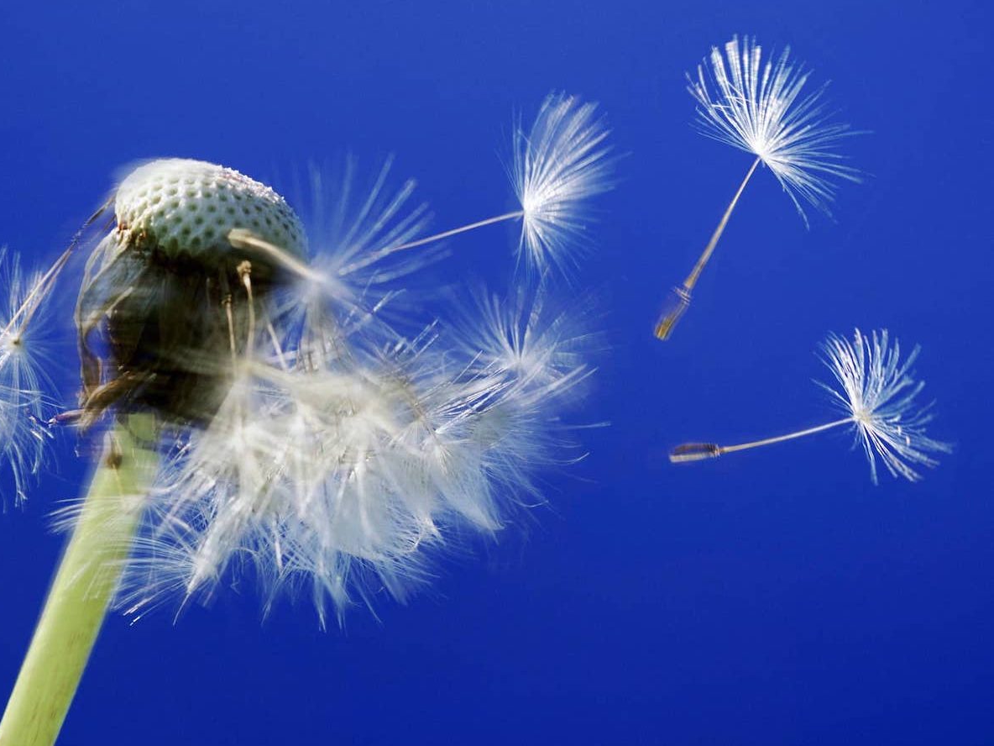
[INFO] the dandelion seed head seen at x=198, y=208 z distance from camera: 11 cm
